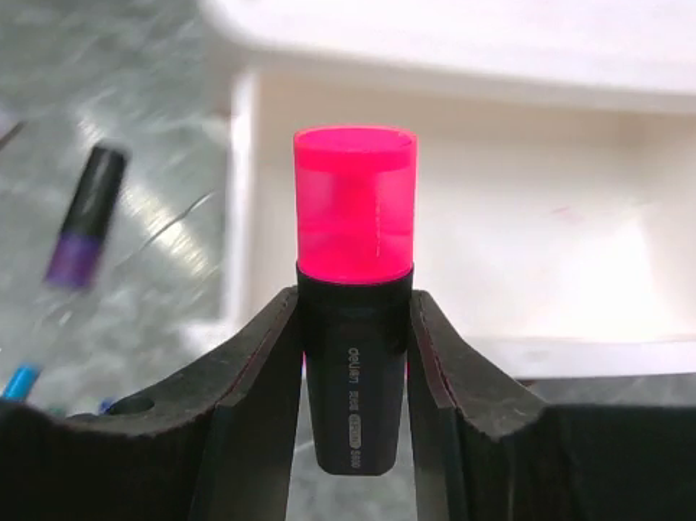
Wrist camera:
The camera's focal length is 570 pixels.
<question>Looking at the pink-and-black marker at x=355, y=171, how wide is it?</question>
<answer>approx. 25 millimeters</answer>
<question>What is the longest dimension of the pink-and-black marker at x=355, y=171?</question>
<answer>approx. 86 millimeters</answer>
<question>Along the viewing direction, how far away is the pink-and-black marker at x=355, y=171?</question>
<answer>approx. 115 millimeters</answer>
